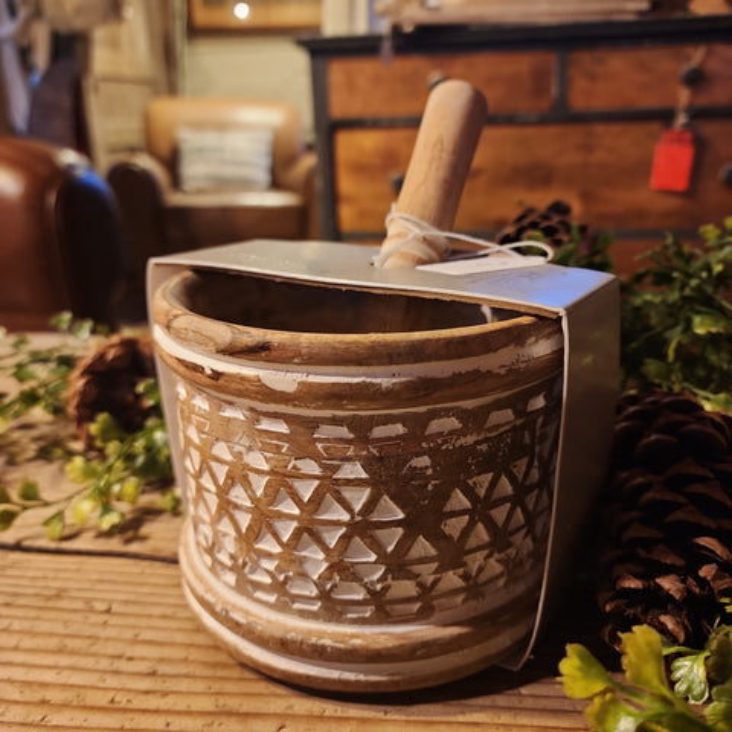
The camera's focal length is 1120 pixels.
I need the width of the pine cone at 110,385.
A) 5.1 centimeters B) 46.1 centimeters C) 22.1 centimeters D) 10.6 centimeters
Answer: A
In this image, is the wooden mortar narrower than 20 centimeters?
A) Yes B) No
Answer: A
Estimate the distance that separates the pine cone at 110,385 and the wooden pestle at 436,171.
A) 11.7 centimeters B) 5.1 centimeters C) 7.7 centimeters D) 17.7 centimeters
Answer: D
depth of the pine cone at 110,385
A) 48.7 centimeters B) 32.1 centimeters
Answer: A
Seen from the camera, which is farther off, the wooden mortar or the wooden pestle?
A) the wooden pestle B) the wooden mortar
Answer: A
